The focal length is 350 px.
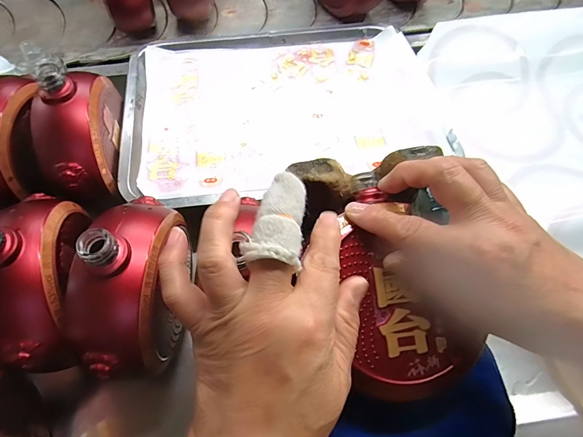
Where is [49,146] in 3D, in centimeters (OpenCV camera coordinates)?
(-22.0, -6.5, 29.5)

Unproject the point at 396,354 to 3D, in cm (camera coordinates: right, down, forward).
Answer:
(6.8, 8.9, 23.9)

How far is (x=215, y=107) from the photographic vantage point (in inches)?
16.23

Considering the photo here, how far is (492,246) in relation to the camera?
20.2 centimetres

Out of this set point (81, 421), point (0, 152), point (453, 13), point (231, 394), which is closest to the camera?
point (231, 394)

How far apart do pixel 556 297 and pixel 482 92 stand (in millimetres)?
374

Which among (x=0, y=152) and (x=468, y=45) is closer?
(x=0, y=152)

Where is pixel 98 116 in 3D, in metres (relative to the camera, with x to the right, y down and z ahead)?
(-0.179, -0.095, 0.304)

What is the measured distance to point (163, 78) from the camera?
0.42 meters

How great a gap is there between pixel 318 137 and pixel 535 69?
35.2cm

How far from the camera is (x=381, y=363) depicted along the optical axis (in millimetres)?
237

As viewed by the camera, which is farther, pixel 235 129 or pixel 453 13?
pixel 453 13

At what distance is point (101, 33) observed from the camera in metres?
0.49

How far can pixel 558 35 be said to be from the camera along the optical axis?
0.54 m

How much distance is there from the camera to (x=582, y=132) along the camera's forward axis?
0.49 metres

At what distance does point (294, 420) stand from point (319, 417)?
13 mm

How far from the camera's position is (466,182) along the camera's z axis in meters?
0.22

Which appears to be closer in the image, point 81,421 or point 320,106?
point 81,421

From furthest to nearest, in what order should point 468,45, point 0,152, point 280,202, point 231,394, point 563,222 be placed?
point 468,45 → point 563,222 → point 0,152 → point 280,202 → point 231,394

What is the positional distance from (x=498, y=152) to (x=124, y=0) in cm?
50.5

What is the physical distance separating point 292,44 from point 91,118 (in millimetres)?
286

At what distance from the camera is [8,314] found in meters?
0.22

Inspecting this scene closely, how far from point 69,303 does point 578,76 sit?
2.212 ft
